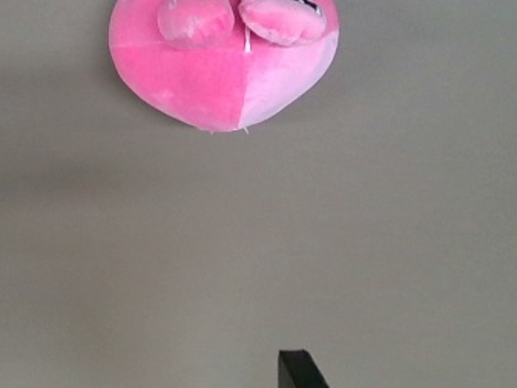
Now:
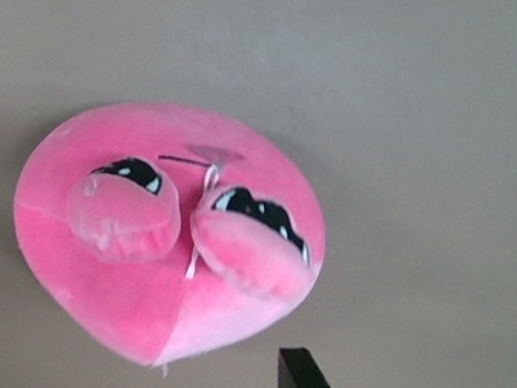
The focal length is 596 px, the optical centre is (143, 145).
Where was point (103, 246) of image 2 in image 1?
[191, 34]
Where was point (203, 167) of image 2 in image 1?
out of view
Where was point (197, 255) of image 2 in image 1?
[248, 32]
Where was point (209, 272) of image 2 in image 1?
[259, 41]
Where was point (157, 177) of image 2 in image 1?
out of view
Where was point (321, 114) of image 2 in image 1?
out of view
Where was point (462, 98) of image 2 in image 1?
out of view
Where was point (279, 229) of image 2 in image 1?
out of view
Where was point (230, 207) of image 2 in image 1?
out of view
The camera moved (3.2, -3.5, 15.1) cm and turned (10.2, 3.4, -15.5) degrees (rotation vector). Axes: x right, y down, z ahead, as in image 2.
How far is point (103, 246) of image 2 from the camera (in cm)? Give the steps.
Match in image 1: (191, 34)
Lens distortion: small
Corrected for the turn = (191, 34) rotated by (-10.2, -3.4, 15.5) degrees = (169, 152)
Disparity in y = 152 - 246 = -94 px
Pixels from centre = 152 - 145 = 7 px
Depth = (focal length * move down - pixels from centre * move ahead) / disparity = (596 * (-3.5) - 7 * 15.1) / (-94) = (-2086 - 105.7) / (-94) = -2191.7 / (-94) = 23.3 cm
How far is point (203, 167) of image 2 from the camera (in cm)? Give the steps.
Match in image 1: out of view, so can't triangulate
Depth ≈ 29.1 cm
